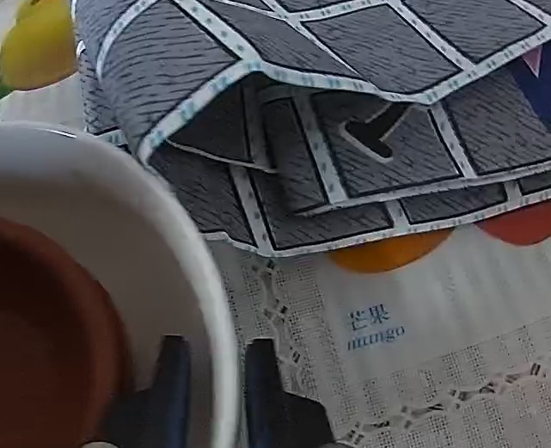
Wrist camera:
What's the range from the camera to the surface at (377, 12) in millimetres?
156mm
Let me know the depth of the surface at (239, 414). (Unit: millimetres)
85mm
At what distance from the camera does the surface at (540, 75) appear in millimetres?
152mm
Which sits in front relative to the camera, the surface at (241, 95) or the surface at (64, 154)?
The surface at (64, 154)
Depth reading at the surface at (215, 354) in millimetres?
88mm
